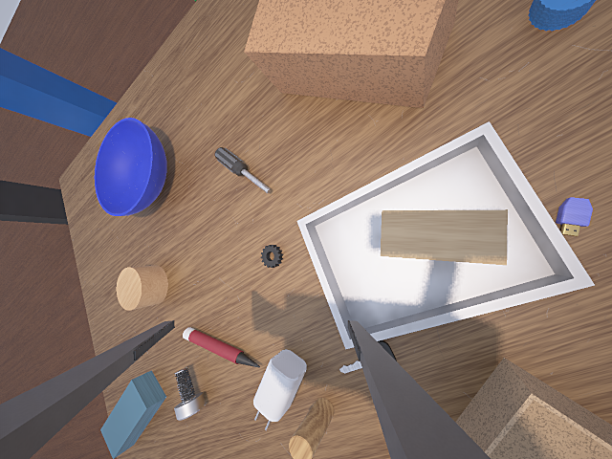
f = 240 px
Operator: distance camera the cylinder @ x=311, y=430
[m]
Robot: 0.184 m
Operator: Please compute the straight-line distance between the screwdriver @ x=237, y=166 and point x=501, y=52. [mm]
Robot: 245 mm
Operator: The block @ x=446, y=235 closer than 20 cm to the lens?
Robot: Yes
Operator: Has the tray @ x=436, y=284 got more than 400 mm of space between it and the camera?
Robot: No
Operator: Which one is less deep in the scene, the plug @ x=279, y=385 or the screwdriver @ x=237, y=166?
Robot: The plug
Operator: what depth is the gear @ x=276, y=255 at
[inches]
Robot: 9.6 in
